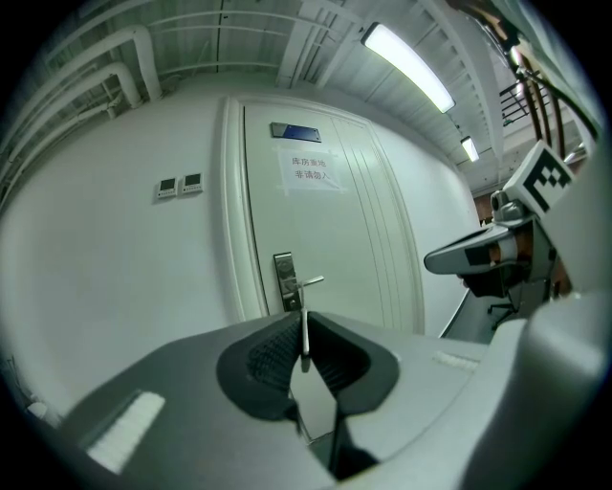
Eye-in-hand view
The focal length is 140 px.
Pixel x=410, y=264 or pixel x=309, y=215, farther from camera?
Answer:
pixel x=410, y=264
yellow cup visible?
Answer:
no
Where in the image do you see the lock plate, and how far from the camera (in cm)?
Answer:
x=284, y=280, 52.6 cm
